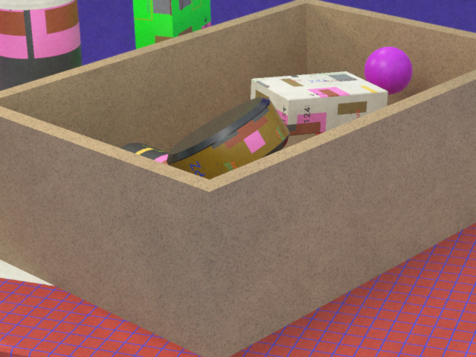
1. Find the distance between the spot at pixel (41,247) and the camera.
951 millimetres
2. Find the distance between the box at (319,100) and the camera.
980 millimetres
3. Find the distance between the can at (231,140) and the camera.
884 millimetres
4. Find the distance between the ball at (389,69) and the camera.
1074 millimetres
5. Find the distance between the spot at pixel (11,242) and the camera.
978 millimetres
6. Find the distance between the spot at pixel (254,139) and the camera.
889 millimetres
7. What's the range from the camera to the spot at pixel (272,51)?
1182 millimetres
